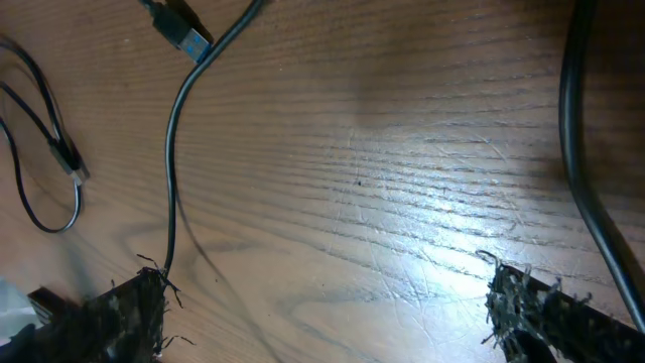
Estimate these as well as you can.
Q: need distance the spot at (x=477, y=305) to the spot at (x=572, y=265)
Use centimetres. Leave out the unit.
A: 4.0
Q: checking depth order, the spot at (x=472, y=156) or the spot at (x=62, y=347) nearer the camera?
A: spot at (x=62, y=347)
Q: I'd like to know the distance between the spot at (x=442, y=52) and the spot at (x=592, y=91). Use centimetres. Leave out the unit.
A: 4.4
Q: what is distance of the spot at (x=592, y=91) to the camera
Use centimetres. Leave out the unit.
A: 9.4
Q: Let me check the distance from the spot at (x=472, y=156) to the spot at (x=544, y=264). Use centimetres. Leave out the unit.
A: 4.7
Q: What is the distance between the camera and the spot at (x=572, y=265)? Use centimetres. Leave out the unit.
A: 11.3
